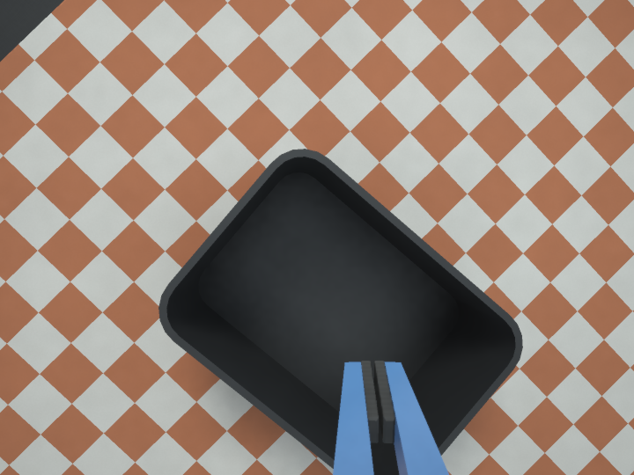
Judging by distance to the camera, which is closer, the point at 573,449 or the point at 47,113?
the point at 47,113

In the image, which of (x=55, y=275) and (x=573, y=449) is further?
(x=573, y=449)

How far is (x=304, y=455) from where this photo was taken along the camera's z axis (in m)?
0.24

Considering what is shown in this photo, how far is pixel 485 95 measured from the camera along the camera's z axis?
24.1 centimetres

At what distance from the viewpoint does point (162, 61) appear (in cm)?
23.0

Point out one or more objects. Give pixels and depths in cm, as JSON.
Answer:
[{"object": "bin", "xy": [335, 308], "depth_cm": 23.8}]

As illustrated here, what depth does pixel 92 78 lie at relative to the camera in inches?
8.98

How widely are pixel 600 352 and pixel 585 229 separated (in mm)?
68

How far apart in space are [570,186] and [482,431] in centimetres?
14.0

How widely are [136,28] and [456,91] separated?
0.545 feet

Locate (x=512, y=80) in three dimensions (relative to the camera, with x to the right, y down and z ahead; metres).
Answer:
(0.103, -0.083, 0.241)

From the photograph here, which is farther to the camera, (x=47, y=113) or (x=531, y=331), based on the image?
(x=531, y=331)

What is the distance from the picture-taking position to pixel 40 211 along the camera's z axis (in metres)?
0.23

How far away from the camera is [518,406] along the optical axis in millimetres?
249

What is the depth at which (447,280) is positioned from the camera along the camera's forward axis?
0.658ft

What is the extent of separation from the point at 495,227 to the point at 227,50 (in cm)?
16.7

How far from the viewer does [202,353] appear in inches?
6.92

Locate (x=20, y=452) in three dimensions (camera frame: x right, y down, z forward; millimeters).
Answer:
(-151, 110, 234)
